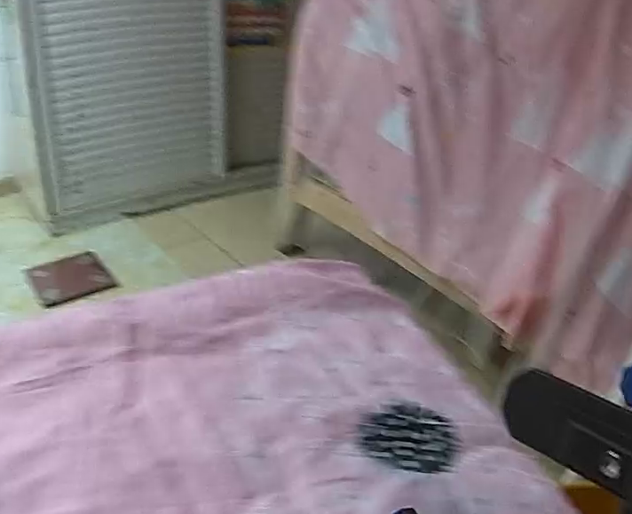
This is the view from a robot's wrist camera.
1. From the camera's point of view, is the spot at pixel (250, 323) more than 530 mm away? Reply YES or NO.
NO
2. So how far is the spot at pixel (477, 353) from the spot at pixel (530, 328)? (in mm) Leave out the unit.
199
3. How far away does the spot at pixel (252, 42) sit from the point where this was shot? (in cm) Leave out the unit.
218.8
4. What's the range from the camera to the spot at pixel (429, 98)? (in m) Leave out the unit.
1.380
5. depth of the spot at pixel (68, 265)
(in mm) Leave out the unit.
1750
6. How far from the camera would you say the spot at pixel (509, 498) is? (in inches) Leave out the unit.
9.3
